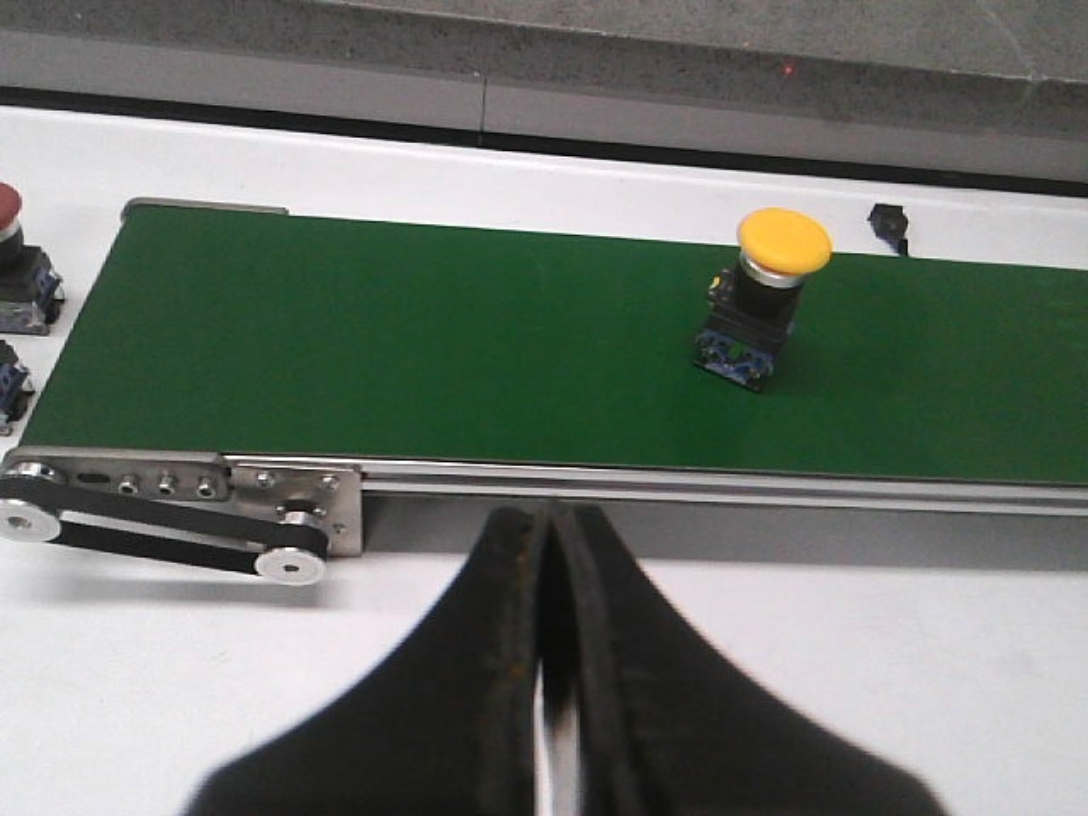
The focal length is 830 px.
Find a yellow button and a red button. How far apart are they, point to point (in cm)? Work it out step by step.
Yellow button: at (784, 242), depth ≈ 34.2 cm
Red button: at (9, 196), depth ≈ 39.8 cm
Offset across the image ≈ 35.3 cm
Depth offset = 39.8 − 34.2 = 5.6 cm
Total distance = √(offset across the image² + depth offset²) = √(35.3² + 5.6²) = 35.7 cm
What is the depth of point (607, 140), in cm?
60.4
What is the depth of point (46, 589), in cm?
34.7
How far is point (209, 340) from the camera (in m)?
0.36
